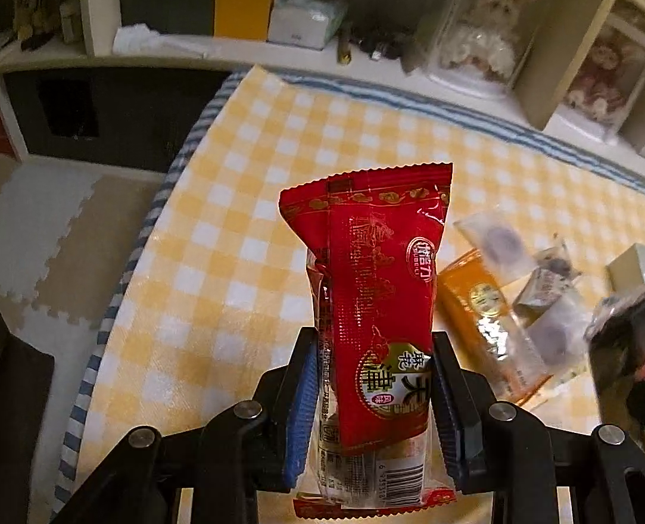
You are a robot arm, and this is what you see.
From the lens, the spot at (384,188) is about 0.124 m away.
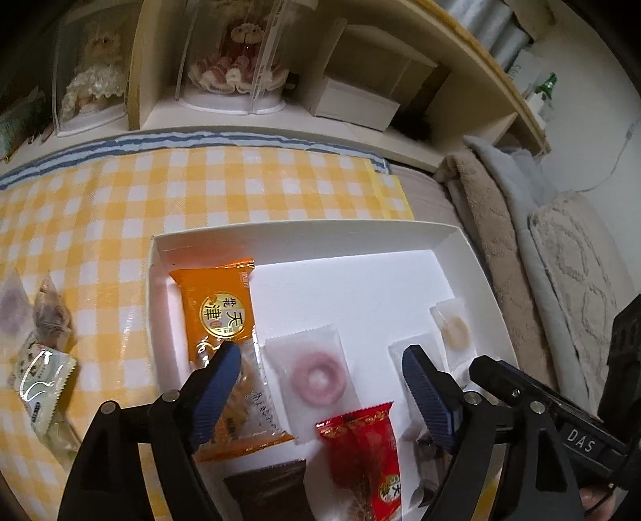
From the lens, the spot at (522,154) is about 0.429 m away.
